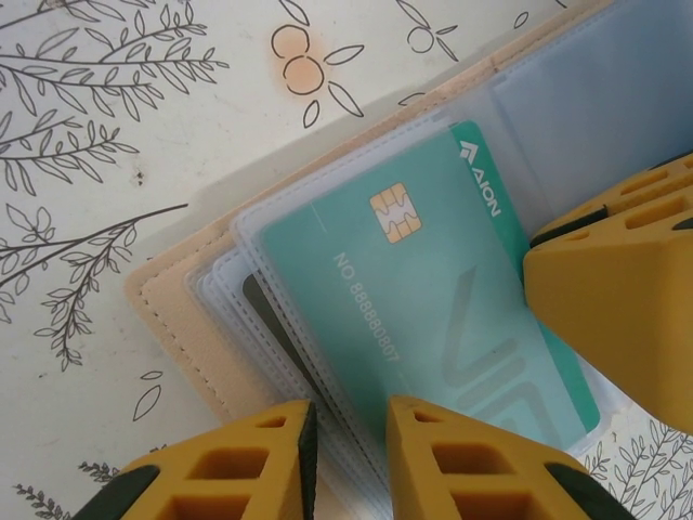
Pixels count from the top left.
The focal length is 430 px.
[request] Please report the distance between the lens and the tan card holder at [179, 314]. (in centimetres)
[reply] 9.7 cm.
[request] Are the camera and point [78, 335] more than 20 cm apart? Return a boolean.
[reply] False
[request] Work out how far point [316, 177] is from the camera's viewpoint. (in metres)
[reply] 0.097 m.
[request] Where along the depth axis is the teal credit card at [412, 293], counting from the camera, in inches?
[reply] 3.7 in.
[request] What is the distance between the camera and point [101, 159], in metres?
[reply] 0.091 m.
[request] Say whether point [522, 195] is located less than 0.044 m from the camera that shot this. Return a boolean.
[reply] False
